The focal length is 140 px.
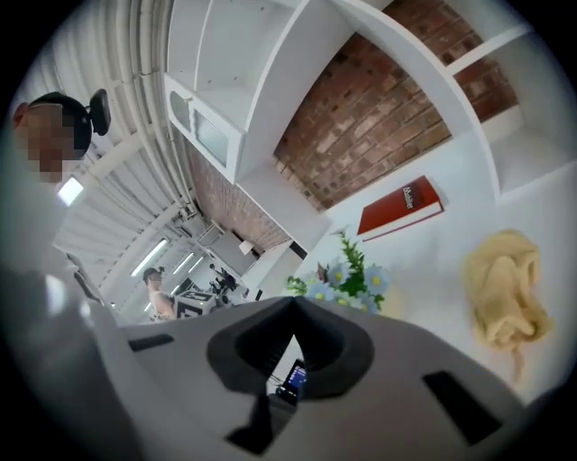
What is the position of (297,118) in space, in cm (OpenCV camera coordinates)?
(1.5, -51.7, 52.9)

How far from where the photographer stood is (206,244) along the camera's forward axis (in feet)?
9.128

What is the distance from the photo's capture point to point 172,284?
3.604m

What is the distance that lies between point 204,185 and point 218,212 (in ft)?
2.012

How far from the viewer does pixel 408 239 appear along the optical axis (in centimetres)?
27.5

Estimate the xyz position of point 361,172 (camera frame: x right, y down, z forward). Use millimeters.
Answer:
(306, -261, 557)

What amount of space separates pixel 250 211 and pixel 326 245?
1.138 meters

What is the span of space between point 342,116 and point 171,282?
5872 millimetres

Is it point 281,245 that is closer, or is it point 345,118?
point 345,118

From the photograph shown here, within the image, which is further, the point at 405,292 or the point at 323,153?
the point at 323,153

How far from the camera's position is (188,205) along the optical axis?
245.8cm

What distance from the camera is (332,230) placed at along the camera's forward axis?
0.694 meters

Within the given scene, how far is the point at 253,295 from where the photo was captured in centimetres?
182.7

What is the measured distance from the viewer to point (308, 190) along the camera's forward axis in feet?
2.685

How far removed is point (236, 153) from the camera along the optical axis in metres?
0.431

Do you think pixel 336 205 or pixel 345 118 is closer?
pixel 345 118

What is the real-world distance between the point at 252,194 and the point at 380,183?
562mm

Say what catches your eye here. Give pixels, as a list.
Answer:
- table [502,289]
